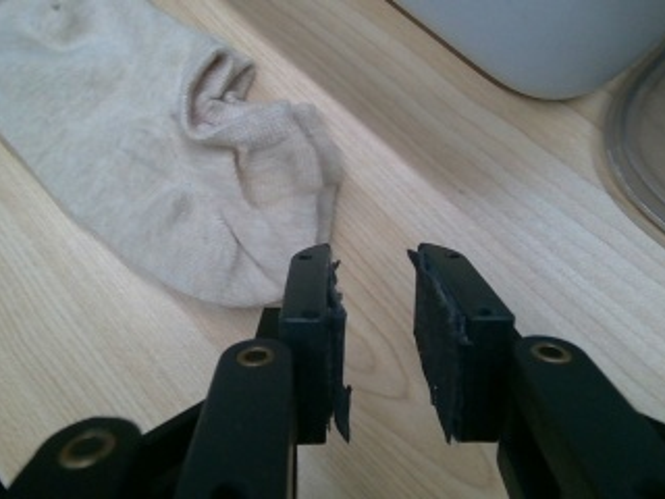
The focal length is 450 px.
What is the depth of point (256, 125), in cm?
17.0
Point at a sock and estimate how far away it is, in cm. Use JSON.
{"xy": [192, 171], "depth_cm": 17.0}
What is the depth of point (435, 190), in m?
0.162
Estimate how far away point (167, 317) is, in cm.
15.9
